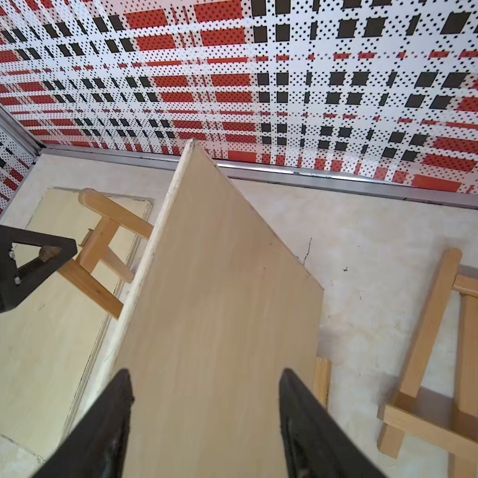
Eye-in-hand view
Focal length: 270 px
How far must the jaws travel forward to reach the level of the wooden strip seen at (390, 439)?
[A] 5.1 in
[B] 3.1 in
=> A
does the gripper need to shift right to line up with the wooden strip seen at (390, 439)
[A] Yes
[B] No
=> A
